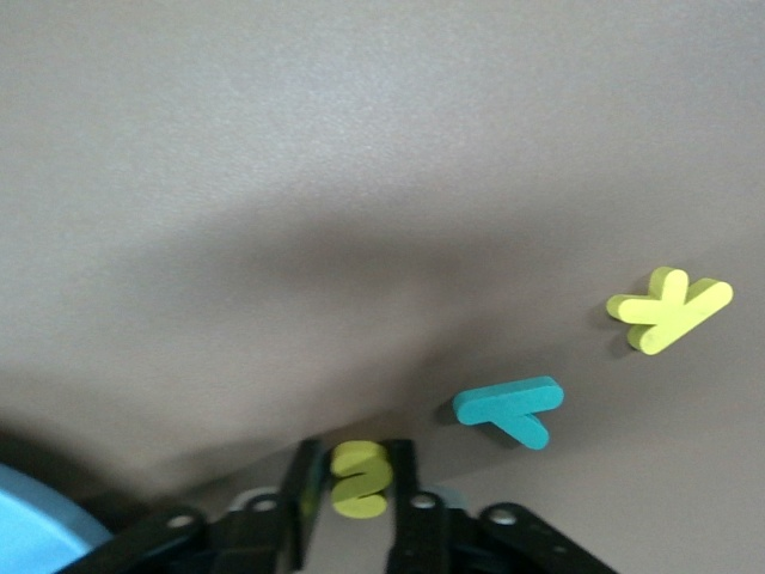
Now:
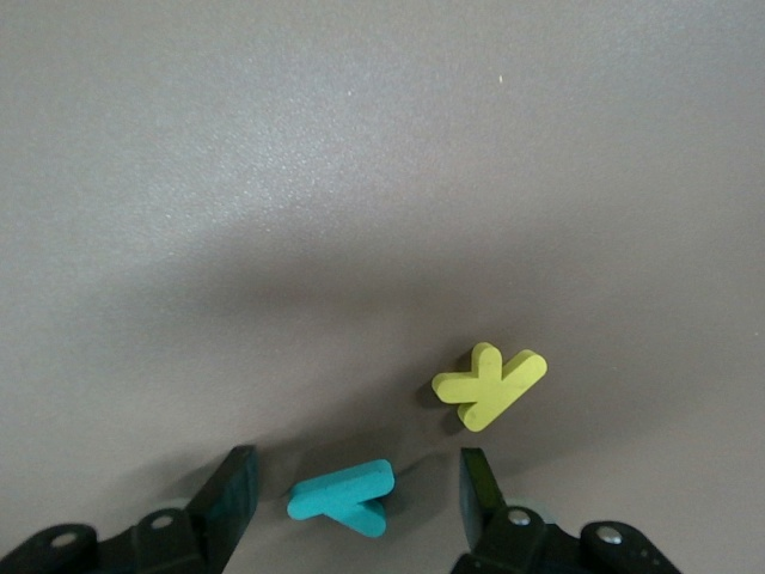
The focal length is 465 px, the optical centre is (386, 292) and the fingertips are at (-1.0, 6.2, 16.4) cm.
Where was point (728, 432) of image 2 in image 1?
out of view
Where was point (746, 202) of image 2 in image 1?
out of view
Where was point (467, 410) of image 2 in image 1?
[645, 333]
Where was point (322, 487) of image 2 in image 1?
[490, 396]
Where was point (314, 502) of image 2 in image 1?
[483, 410]
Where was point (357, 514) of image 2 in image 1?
[523, 425]
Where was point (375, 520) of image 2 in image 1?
[540, 433]
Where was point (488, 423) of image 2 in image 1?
[664, 348]
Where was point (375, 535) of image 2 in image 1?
[538, 447]
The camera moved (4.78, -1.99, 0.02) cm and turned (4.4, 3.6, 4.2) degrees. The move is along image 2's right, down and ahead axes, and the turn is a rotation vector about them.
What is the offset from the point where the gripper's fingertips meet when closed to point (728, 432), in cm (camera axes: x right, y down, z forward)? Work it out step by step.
Same point in image 1: out of view, so can't triangulate
Depth by eye ≈ 17.0 cm
Right of the camera ≈ 12.7 cm
Down from the camera ≈ 5.2 cm
From the fingertips = (right, down, depth) - fingertips = (12.7, 5.2, 17.0) - (-1.0, 6.2, 16.4) = (13.7, -1.0, 0.6) cm
Would the fingertips close on that exact spot? no
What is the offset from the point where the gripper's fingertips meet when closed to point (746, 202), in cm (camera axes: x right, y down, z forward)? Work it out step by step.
Same point in image 1: out of view, so can't triangulate
Depth by eye ≈ 16.0 cm
Right of the camera ≈ 12.6 cm
Down from the camera ≈ -3.1 cm
From the fingertips = (right, down, depth) - fingertips = (12.6, -3.1, 16.0) - (-1.0, 6.2, 16.4) = (13.6, -9.3, -0.4) cm
Would the fingertips close on that exact spot? no
